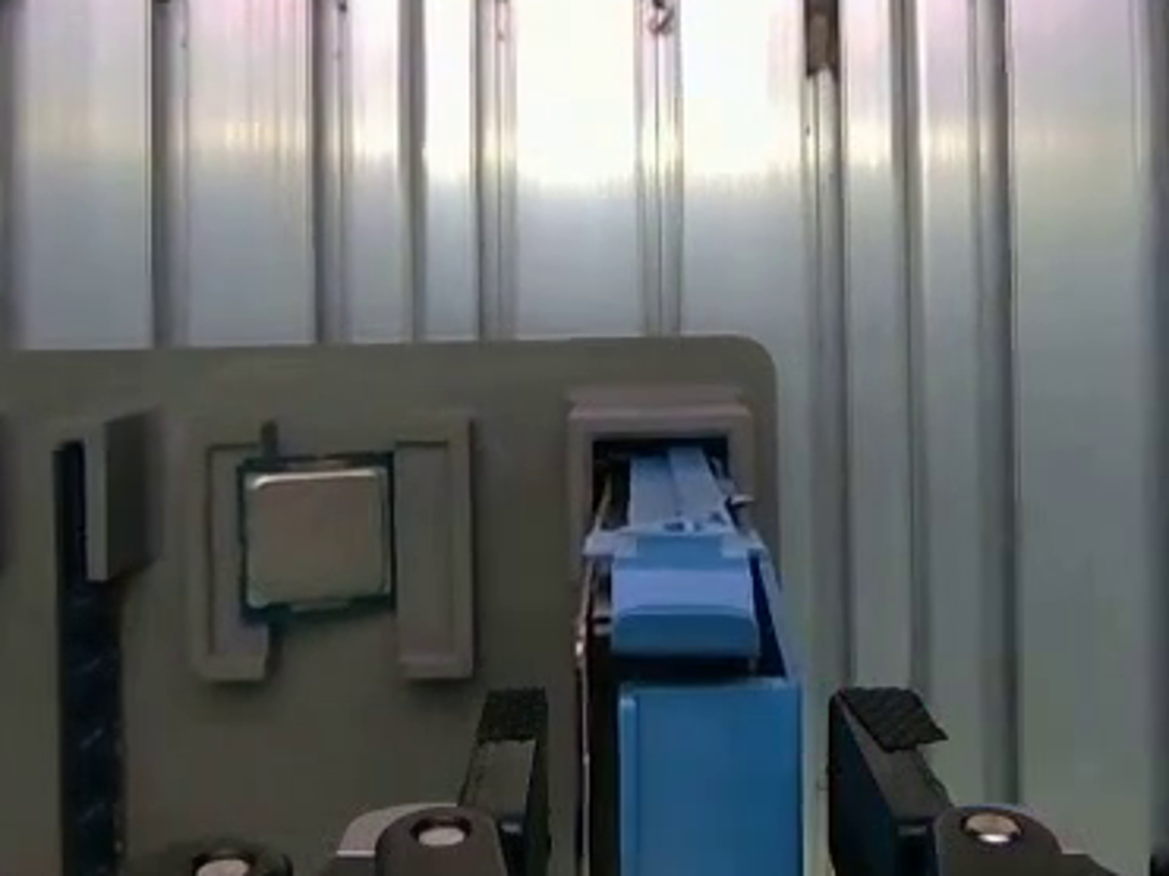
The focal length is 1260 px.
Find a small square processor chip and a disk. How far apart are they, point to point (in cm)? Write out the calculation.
Small square processor chip: at (310, 537), depth ≈ 28.4 cm
Disk: at (688, 584), depth ≈ 14.5 cm
Offset in the image plane ≈ 8.1 cm
Depth offset = 28.4 − 14.5 = 13.9 cm
Straight-line distance = √(offset in the image plane² + depth offset²) = √(8.1² + 13.9²) = 16.1 cm
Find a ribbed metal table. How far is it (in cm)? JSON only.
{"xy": [1126, 278], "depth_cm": 30.3}
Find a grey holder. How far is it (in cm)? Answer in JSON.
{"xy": [20, 408], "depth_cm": 29.5}
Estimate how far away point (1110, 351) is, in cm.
30.3
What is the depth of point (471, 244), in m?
0.304
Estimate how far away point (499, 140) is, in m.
0.309
